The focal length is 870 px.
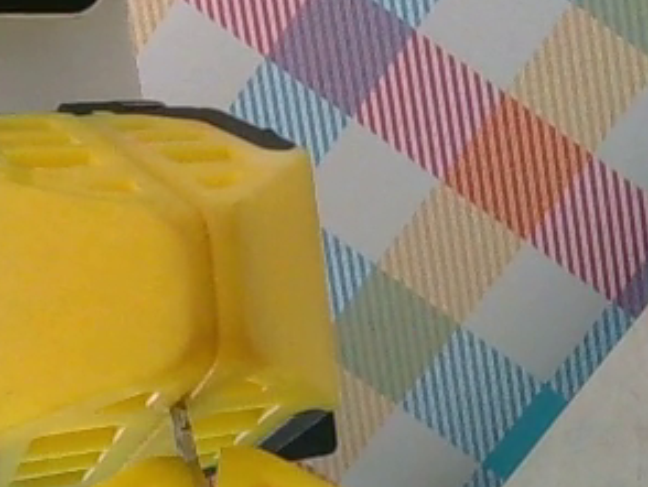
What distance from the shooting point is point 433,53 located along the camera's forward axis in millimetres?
712

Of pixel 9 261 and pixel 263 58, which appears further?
pixel 263 58

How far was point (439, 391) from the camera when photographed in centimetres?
76.3

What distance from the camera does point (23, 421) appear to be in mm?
86

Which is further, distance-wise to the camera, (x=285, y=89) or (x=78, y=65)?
(x=285, y=89)

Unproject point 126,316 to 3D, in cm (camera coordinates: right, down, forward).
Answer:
(-1.9, 0.7, 8.3)

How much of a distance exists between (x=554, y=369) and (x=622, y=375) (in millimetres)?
115

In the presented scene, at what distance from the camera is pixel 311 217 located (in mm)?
105

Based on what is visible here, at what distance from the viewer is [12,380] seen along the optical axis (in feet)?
0.282

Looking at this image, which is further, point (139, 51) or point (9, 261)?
point (139, 51)

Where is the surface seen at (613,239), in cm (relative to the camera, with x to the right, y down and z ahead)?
(23.3, -0.6, 75.0)

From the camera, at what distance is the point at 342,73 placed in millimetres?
709

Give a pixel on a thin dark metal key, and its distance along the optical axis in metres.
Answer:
[186,426], 0.093 metres

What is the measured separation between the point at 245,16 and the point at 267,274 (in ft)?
2.090

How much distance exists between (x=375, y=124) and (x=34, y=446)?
2.110ft

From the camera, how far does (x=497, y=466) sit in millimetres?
779

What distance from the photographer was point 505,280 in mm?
750

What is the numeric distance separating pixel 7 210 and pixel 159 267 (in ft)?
0.062
